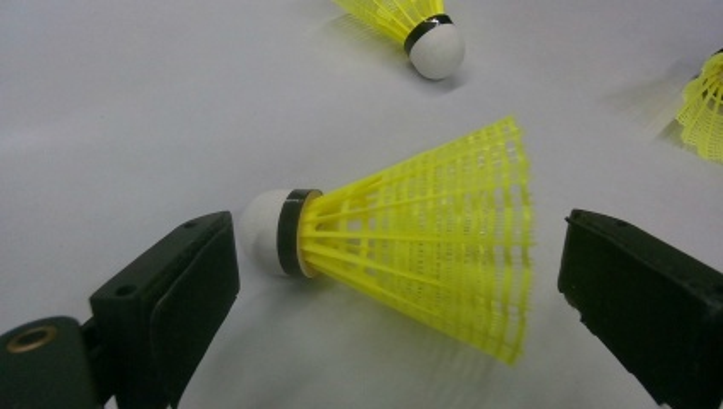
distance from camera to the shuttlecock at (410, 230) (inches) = 3
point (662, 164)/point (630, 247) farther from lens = point (662, 164)
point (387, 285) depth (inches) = 4
